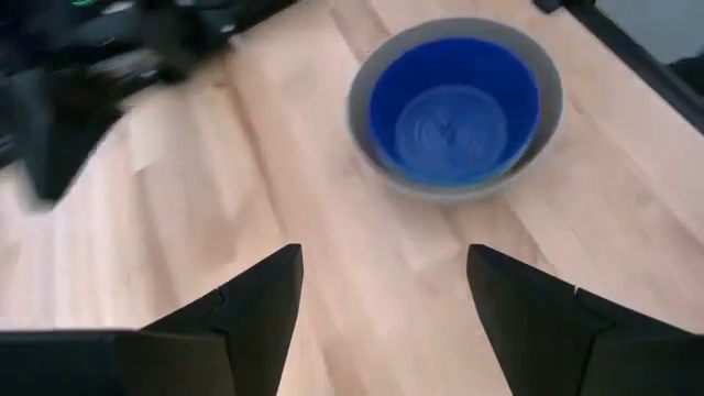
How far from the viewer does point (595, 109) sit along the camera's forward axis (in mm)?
295

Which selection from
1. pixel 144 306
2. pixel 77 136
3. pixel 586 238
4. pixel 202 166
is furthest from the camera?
pixel 202 166

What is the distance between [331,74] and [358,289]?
0.224 m

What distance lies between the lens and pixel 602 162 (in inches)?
10.97

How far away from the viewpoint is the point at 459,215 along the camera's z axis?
0.291 metres

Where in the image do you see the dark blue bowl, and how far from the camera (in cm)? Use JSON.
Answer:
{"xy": [453, 105], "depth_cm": 29.5}

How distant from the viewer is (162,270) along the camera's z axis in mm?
337

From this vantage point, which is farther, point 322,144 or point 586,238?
point 322,144

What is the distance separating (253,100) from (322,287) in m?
0.219

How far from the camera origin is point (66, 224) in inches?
15.21

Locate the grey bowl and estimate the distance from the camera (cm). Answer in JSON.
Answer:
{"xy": [358, 105], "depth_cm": 28.0}

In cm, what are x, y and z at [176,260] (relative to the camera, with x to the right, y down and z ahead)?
(-17.0, 5.6, 33.8)

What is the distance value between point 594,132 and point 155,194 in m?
0.417

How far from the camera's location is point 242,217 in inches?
13.30

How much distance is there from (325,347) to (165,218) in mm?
210

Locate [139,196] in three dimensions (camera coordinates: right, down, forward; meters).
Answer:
(-0.230, -0.005, 0.376)

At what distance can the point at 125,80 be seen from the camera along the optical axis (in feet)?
1.395

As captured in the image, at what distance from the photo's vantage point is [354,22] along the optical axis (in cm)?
39.2
